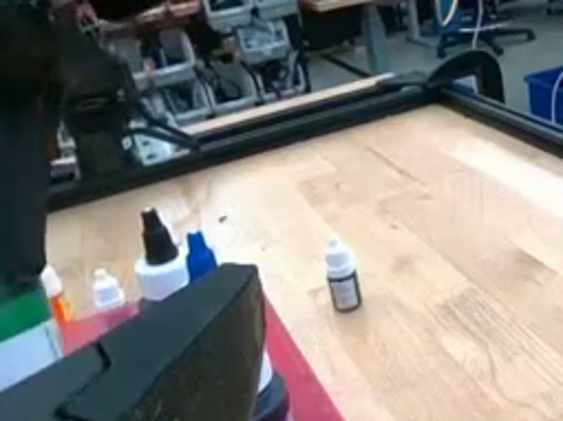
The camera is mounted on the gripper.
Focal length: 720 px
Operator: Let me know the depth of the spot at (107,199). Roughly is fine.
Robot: 0.71 m
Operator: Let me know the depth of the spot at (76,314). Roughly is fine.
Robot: 0.52 m
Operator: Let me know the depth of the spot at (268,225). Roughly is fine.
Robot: 0.58 m
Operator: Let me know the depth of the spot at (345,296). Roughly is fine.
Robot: 0.44 m
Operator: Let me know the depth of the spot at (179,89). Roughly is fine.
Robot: 2.28 m
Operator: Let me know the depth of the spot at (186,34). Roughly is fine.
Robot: 2.21 m
